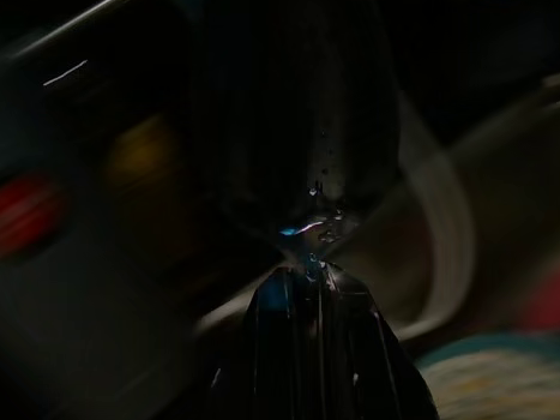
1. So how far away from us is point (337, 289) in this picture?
0.093 m
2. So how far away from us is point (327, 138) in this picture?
0.109 m
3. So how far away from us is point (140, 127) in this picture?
0.439 m
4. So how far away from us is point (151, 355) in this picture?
0.313 m
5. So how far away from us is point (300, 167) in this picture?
0.111 m
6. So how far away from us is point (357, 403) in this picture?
0.068 m
